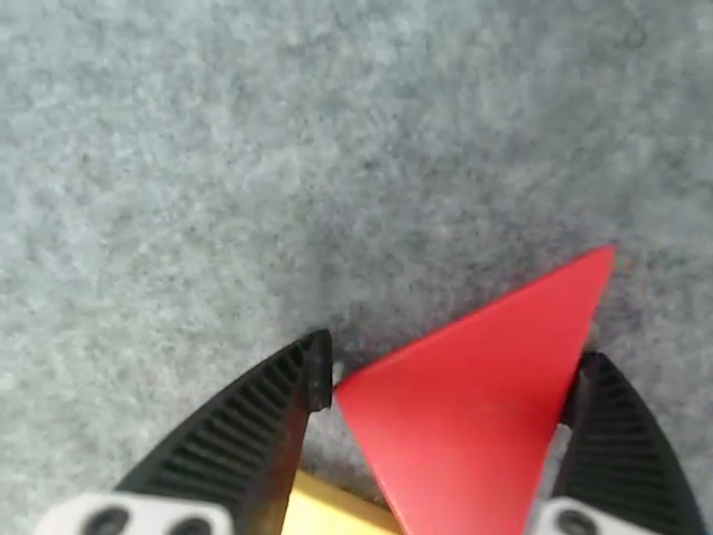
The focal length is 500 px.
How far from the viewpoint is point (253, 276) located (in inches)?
4.78

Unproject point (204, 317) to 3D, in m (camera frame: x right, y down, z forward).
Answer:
(-0.037, 0.014, 0.127)

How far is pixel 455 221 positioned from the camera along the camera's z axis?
0.111m

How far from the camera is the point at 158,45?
11.6 centimetres

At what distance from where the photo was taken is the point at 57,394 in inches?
5.50

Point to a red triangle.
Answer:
(482,415)

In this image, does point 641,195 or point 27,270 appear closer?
point 641,195

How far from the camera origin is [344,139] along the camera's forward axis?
112 millimetres

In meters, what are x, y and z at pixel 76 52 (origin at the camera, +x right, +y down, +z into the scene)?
(-0.064, -0.049, 0.119)

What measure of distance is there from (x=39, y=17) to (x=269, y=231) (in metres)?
0.074

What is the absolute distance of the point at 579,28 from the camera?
102 millimetres

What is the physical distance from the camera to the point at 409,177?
110mm

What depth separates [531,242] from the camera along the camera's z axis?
0.365 ft

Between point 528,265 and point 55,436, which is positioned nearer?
point 528,265

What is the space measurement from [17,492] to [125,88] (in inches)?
4.80

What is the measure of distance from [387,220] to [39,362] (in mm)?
103

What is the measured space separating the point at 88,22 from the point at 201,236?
55 mm
